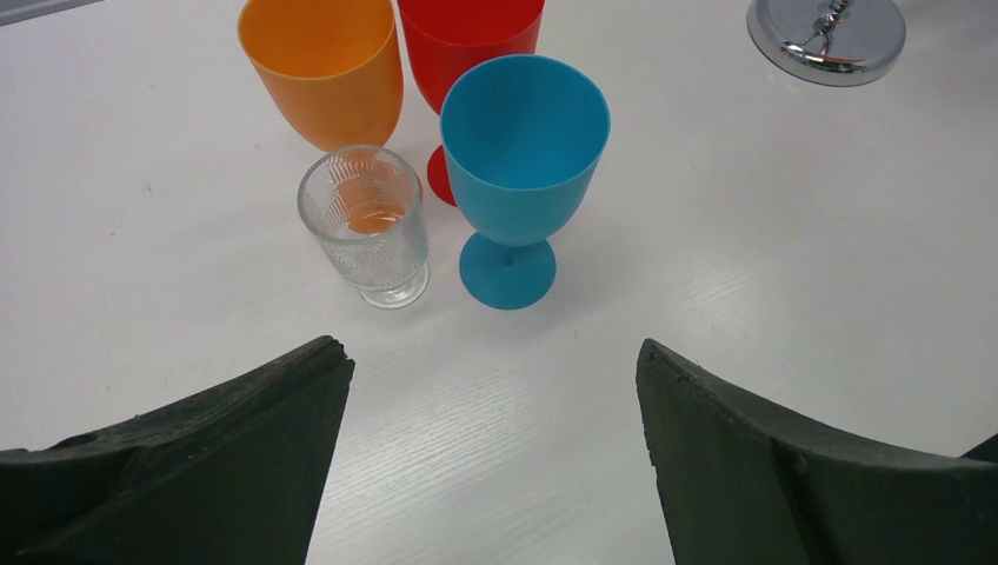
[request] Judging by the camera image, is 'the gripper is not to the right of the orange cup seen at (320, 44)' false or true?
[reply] false
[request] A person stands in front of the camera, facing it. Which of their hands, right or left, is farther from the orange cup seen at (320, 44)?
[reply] left
